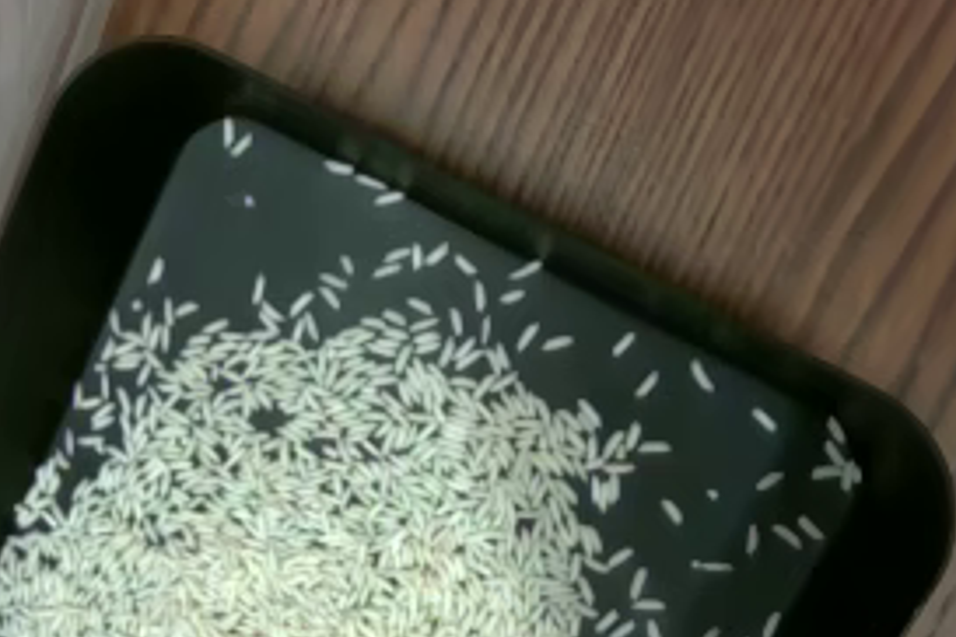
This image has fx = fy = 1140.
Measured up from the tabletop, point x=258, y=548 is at 0 cm.
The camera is 25 cm above the tabletop.
